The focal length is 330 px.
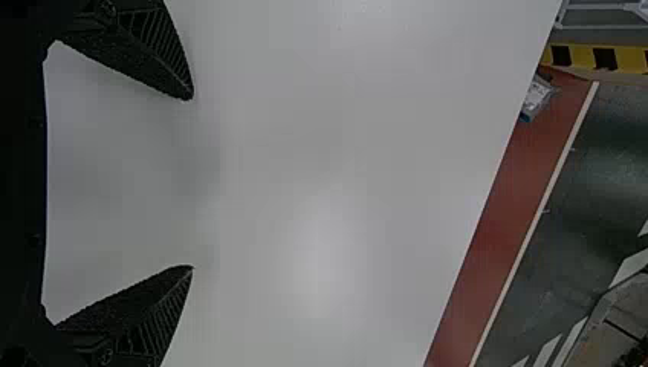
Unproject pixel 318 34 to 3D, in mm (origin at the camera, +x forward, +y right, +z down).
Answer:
(256, -4, -114)

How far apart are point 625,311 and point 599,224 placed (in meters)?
2.935

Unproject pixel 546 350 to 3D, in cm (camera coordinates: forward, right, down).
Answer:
(456.9, 309.8, 235.6)

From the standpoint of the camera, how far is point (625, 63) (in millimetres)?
1459

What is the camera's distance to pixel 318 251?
1.073 ft

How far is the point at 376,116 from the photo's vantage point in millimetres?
295

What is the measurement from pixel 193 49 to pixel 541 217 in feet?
10.088

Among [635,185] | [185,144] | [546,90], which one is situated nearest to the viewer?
[185,144]

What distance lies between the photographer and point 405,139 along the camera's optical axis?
31.1 cm

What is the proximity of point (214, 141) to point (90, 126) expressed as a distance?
82 millimetres

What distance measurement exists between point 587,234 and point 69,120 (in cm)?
454.0

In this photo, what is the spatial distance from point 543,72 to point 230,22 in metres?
2.166

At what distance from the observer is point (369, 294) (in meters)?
0.372

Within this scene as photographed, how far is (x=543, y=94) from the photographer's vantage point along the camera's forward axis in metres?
1.642

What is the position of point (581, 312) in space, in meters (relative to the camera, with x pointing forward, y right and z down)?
(4.907, 3.854, 1.957)

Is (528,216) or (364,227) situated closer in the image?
(364,227)

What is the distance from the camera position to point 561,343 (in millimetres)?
4893

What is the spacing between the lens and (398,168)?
1.052 feet

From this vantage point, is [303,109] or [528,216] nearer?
[303,109]

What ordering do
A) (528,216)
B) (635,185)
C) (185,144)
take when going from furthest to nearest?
(635,185), (528,216), (185,144)

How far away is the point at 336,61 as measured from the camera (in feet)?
0.880

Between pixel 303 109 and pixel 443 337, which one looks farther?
pixel 443 337

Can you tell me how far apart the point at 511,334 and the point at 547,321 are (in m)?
1.041
